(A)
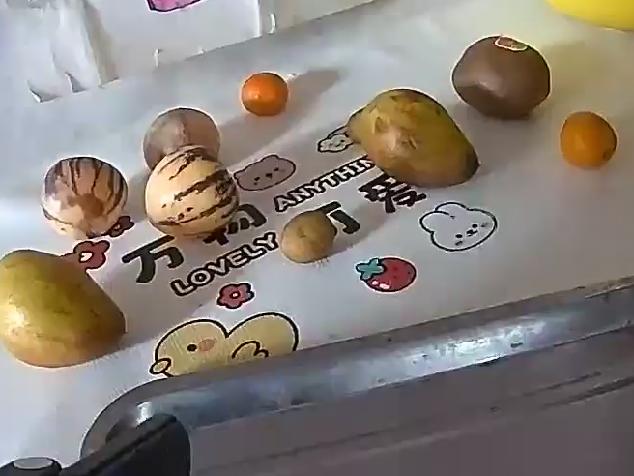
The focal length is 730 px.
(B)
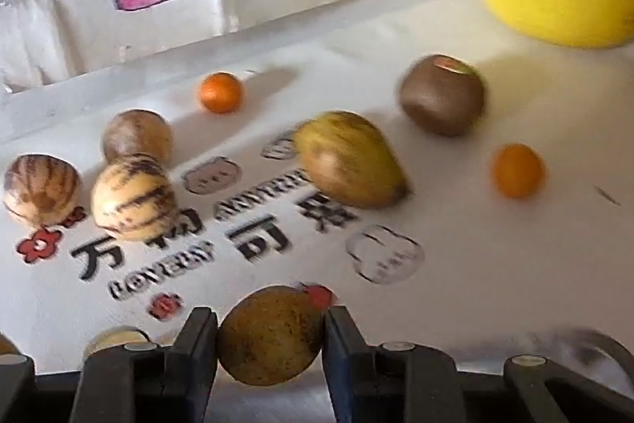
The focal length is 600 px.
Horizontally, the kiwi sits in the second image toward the right.
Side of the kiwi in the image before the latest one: right.
